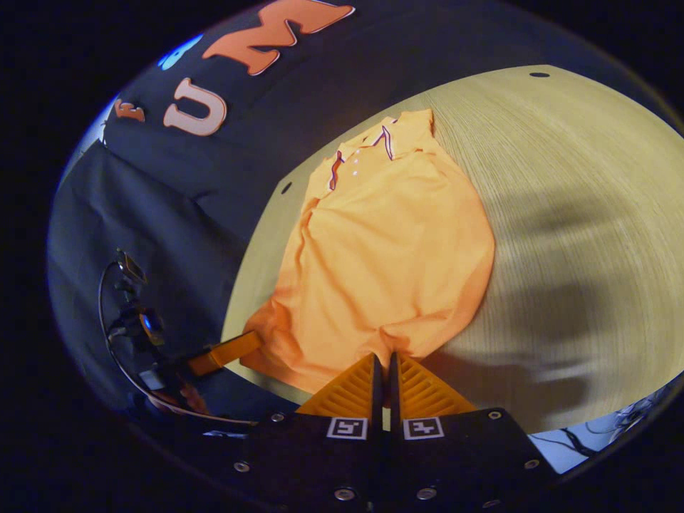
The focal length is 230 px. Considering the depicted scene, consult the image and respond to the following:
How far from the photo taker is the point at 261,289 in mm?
490

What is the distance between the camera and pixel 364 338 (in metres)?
0.200

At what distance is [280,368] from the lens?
25.3 centimetres

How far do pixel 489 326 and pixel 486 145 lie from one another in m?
0.239

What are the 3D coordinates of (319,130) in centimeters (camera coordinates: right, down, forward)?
(-9.0, -45.6, 63.2)

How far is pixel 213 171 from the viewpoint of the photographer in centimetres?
72.0

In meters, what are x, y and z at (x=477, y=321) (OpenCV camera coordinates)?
(0.098, 0.055, 0.140)

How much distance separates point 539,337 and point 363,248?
20.7cm

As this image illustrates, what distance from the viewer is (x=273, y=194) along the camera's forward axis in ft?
2.706

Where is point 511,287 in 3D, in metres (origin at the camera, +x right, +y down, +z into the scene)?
(0.121, 0.025, 0.132)

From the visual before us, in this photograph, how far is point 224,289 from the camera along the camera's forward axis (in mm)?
1103

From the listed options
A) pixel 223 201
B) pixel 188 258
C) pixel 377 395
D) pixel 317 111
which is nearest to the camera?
pixel 377 395

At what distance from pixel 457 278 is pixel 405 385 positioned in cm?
10.5

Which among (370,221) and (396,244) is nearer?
(396,244)

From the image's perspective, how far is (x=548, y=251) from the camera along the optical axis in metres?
0.118

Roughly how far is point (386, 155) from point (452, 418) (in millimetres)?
388

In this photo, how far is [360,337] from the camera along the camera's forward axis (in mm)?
203

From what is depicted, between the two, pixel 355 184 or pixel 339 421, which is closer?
pixel 339 421

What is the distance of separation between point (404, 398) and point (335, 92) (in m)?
0.716

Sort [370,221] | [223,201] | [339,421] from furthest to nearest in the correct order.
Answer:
[223,201], [370,221], [339,421]

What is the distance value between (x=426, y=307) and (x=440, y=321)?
0.027 meters

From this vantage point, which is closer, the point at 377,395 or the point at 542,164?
the point at 377,395

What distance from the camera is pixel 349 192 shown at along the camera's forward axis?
36.4 centimetres
